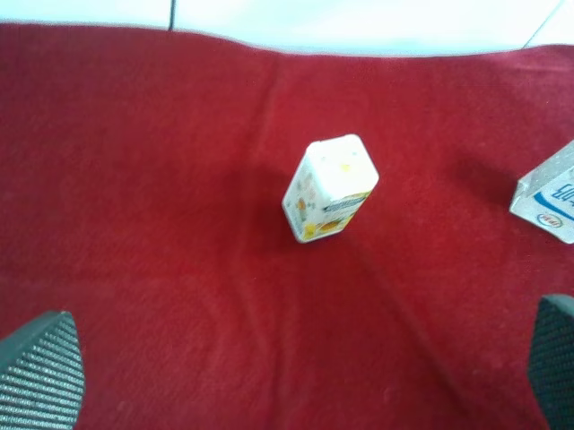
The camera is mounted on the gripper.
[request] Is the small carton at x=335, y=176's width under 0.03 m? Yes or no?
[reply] no
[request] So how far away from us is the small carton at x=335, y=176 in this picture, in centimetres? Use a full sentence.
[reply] The small carton at x=335, y=176 is at a depth of 37.4 cm.
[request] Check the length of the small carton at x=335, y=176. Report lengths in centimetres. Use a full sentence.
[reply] In real life, the small carton at x=335, y=176 is about 9.0 cm long.
